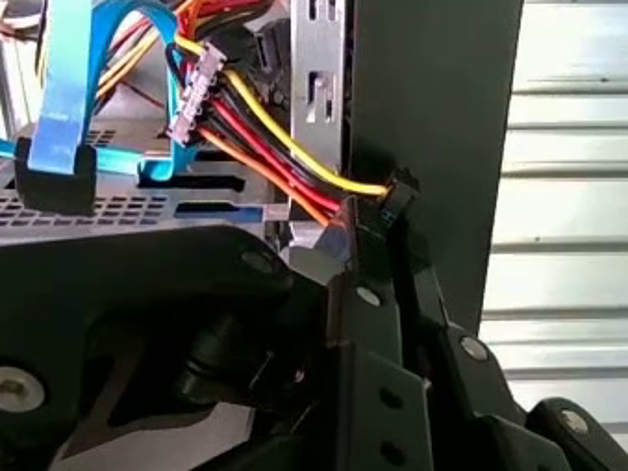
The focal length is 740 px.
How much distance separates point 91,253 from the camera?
9.6cm

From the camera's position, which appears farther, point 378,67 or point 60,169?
point 378,67

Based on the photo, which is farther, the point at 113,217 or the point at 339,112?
the point at 113,217

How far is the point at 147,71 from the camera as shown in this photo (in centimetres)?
32.6

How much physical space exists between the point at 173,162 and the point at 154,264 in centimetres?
14.2

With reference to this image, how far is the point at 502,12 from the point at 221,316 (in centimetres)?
9.4

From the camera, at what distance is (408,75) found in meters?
0.163

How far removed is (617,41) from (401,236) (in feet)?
0.751

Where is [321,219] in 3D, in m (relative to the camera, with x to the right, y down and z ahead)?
(0.002, -0.003, 0.173)

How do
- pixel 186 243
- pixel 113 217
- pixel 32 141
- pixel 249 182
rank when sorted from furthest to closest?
pixel 249 182
pixel 113 217
pixel 32 141
pixel 186 243

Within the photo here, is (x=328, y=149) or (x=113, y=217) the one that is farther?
(x=113, y=217)

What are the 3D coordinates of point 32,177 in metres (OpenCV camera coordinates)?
(-0.050, -0.010, 0.131)

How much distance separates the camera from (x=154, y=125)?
1.053 ft

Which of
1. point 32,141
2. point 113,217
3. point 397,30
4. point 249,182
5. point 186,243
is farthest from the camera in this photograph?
point 249,182

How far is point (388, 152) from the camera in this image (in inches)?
6.70

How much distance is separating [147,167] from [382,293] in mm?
156

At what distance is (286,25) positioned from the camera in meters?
0.257

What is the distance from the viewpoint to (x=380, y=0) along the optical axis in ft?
0.513

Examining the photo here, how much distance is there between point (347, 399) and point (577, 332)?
1.120 ft

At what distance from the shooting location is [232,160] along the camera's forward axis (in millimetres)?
279

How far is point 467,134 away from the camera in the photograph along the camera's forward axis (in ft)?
0.551

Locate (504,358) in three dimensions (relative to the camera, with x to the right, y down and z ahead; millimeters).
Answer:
(106, 69, 403)
